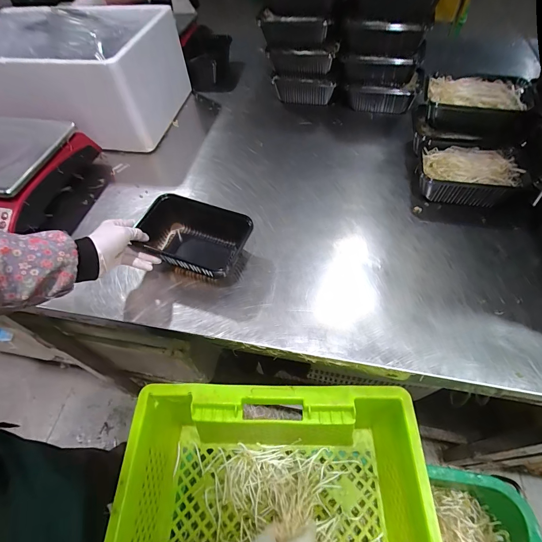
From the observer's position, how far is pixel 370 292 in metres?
0.523

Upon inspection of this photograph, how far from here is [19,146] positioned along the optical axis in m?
0.633

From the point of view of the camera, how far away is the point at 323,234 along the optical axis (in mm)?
594

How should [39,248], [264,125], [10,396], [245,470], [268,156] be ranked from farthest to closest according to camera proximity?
1. [10,396]
2. [264,125]
3. [268,156]
4. [245,470]
5. [39,248]

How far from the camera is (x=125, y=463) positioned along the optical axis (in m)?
0.436

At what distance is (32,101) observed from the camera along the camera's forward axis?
67.8cm

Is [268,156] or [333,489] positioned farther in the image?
[268,156]

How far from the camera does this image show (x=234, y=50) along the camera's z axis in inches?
39.12

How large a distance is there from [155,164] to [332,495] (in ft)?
2.609

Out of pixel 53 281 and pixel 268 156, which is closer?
pixel 53 281

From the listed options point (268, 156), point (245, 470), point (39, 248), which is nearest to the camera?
point (39, 248)

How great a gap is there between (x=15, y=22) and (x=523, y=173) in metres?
1.062

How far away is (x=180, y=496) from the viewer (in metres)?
0.559

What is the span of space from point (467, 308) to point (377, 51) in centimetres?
58.4

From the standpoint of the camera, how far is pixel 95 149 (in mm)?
727

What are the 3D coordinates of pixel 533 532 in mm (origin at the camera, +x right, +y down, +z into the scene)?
(419, 417, 512)

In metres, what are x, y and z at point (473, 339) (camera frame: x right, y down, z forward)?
(0.291, 0.098, 0.462)

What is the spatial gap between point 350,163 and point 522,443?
71.6 centimetres

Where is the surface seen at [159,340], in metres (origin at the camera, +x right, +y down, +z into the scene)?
(-0.263, 0.164, 0.756)

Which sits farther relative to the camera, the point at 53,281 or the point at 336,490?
the point at 336,490

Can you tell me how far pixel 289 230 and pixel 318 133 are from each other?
31.9 centimetres

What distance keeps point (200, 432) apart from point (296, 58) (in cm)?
84.5

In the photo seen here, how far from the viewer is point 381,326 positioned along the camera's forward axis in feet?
1.598
